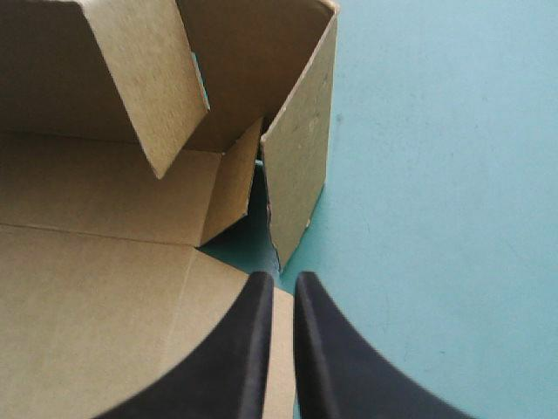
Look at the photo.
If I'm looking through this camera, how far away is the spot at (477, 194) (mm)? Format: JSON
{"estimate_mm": 385}
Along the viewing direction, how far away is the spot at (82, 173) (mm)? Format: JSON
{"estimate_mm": 398}
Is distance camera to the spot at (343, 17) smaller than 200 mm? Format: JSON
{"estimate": false}
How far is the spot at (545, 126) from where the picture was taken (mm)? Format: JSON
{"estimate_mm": 422}
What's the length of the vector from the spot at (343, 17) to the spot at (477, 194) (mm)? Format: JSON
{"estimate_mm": 262}
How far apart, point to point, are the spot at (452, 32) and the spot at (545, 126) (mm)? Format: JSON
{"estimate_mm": 149}
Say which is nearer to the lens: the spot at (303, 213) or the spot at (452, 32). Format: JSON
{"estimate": "spot at (303, 213)"}
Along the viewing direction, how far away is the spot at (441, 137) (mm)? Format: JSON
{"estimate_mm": 418}
